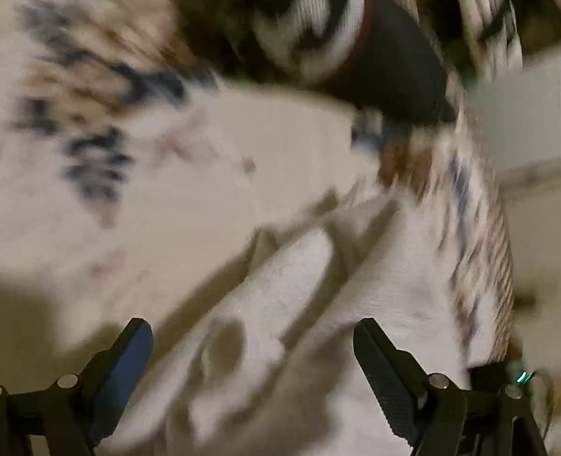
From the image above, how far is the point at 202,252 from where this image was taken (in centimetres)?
16.2

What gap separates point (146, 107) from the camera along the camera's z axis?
0.159 metres

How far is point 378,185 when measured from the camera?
25.5cm

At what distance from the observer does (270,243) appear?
18.6 cm

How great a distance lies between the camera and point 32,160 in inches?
4.60

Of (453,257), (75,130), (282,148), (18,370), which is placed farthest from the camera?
(453,257)

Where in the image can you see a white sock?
(297, 293)

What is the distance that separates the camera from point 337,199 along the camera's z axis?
22.5 cm

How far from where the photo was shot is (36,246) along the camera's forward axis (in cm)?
11.4

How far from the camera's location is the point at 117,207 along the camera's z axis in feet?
0.466

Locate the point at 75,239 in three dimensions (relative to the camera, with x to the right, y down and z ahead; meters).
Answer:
(-0.107, 0.005, 0.127)

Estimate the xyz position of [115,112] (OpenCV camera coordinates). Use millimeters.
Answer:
(-98, -72, 148)

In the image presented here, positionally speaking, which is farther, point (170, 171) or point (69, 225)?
point (170, 171)

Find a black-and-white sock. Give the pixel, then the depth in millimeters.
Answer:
(343, 37), 172 millimeters

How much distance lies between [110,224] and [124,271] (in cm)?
2.6

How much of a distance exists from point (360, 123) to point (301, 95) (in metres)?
0.068

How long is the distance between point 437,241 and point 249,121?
0.245m

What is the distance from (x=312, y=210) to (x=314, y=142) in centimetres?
5.7

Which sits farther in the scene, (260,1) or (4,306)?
(260,1)
